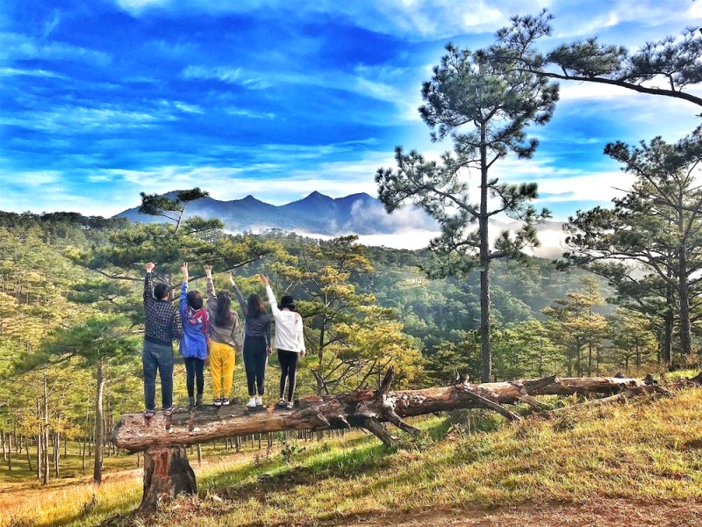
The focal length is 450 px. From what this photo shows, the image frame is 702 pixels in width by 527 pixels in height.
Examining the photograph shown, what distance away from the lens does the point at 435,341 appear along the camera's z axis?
189 ft

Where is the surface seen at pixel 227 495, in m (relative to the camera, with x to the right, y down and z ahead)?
(-1.85, 3.48, 6.74)

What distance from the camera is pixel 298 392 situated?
98.4ft

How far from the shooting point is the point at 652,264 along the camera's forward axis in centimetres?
1839

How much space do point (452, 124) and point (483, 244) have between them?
4.08m

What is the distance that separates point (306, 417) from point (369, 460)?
48.6 inches

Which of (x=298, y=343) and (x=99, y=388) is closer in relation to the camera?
(x=298, y=343)

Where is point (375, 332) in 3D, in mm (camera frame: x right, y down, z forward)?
(1158, 3304, 21594)

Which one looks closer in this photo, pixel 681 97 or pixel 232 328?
pixel 232 328

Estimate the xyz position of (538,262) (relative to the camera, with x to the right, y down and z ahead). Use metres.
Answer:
(5.85, -0.04, 14.05)

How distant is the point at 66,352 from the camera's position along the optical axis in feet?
56.7

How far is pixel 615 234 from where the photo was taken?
1750 centimetres

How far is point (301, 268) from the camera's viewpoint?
21.1m

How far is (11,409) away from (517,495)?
1222 inches

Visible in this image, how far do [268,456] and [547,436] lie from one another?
552 centimetres

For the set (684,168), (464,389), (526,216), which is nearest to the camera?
(464,389)

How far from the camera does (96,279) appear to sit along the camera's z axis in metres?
19.3

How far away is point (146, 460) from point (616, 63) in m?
13.3

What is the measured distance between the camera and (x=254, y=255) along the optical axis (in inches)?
837

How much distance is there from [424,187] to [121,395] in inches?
1047

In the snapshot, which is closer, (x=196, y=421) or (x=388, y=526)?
(x=388, y=526)

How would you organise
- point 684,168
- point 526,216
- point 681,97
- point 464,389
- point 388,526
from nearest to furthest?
1. point 388,526
2. point 464,389
3. point 681,97
4. point 526,216
5. point 684,168

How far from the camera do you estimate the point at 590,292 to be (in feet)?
145
